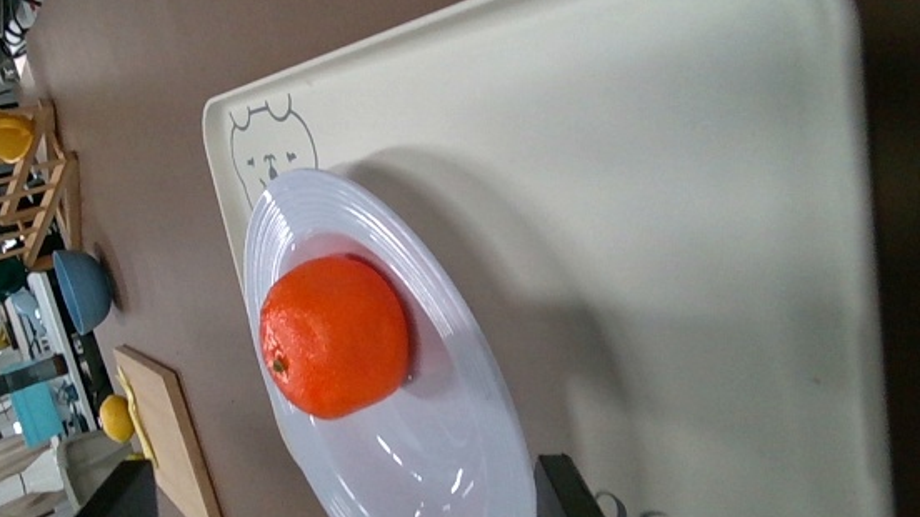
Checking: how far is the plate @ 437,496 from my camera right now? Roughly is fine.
33cm.

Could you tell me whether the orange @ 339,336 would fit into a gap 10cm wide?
Yes.

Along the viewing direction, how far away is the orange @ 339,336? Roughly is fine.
27cm.

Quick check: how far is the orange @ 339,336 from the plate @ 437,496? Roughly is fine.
12cm.

